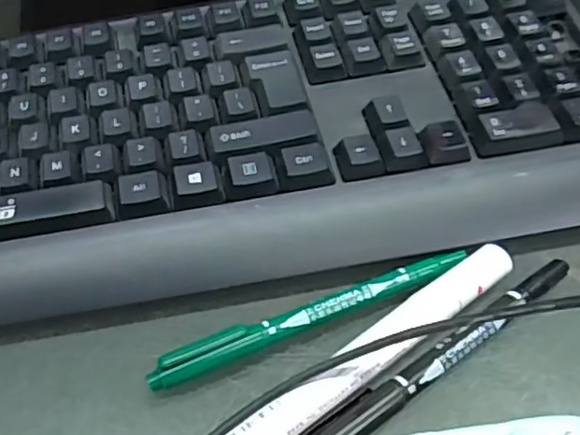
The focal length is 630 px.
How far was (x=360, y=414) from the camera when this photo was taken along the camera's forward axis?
23.1 cm

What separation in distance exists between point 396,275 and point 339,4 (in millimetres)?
147

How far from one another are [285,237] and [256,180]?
0.089 feet

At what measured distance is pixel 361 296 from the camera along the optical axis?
0.259 metres

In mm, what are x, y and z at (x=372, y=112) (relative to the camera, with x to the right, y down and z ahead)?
(36, -48, 295)

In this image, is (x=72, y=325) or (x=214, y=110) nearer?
(x=72, y=325)

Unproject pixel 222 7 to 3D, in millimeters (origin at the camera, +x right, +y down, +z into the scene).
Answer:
(-35, -109, 324)

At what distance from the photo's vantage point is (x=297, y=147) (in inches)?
10.95

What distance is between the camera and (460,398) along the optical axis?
0.245m

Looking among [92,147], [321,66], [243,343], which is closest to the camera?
[243,343]

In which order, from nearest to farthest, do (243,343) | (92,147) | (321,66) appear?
1. (243,343)
2. (92,147)
3. (321,66)

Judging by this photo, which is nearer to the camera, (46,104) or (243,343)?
(243,343)

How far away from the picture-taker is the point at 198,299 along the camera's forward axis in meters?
0.260

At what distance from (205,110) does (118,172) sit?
50mm

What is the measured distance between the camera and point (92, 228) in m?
0.256

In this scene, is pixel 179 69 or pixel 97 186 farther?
pixel 179 69

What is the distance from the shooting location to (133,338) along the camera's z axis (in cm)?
25.5

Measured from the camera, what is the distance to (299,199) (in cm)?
27.5

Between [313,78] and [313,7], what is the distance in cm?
4.7

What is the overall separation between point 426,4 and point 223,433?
0.768ft

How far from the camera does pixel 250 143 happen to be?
0.278 m

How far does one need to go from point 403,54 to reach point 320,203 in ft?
0.297

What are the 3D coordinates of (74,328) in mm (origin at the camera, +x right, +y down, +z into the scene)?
(-90, 47, 253)
